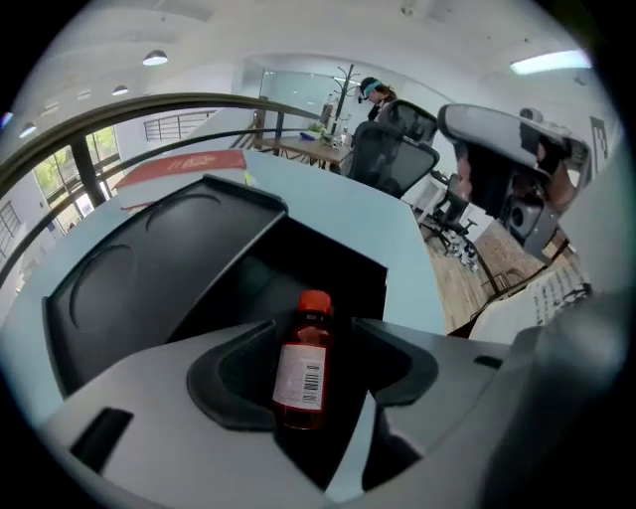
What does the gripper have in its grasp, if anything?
A small bottle with a white label
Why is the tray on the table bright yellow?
The tray on the table is actually black, not yellow.
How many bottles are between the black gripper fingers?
There is one bottle between the fingers.
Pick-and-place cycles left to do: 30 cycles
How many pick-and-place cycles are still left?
30 cycles
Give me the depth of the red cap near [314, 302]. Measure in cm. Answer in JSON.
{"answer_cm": 12}
